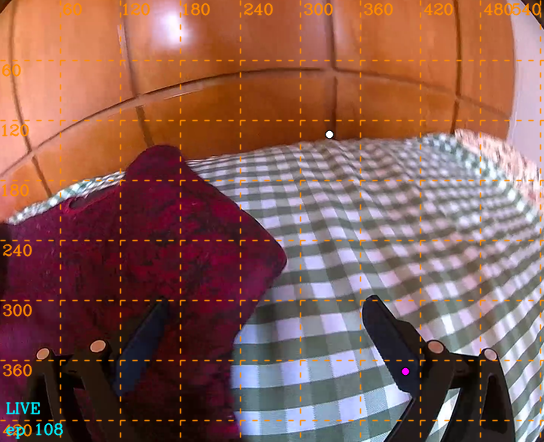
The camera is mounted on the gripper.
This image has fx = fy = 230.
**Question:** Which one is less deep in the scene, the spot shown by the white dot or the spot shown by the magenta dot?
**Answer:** The spot shown by the magenta dot.

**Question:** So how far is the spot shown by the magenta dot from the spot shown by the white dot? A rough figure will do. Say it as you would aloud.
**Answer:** Fifty centimetres.

